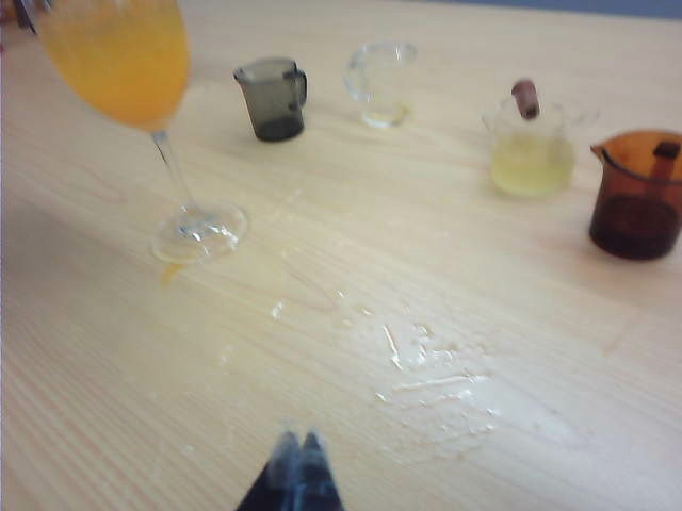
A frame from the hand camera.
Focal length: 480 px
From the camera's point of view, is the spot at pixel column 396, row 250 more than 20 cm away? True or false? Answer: true
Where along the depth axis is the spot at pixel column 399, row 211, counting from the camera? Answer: That's 37 cm.
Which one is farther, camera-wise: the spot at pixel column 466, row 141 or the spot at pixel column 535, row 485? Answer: That would be the spot at pixel column 466, row 141.
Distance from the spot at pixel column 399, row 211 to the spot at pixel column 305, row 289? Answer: That's roughly 10 cm.
